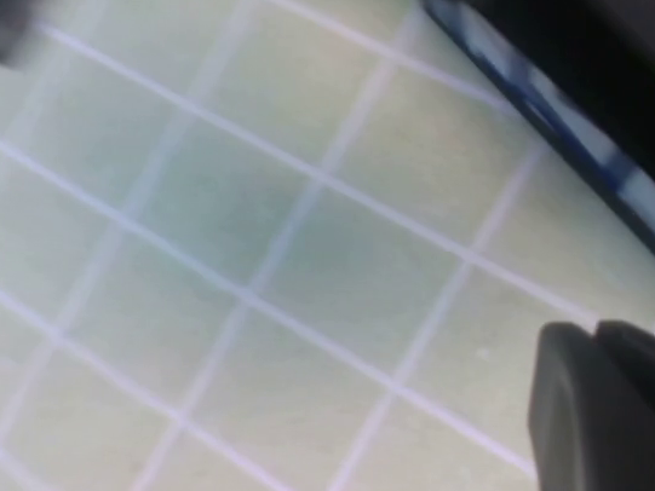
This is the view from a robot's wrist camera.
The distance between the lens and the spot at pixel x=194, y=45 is twenty-three centimetres.
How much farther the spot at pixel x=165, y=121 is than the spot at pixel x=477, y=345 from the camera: four centimetres.
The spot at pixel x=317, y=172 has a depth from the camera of twenty-one centimetres.
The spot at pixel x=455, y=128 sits twenty centimetres from the camera.
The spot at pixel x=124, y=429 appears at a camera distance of twenty-two centimetres.
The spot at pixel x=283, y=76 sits twenty-two centimetres from the camera.
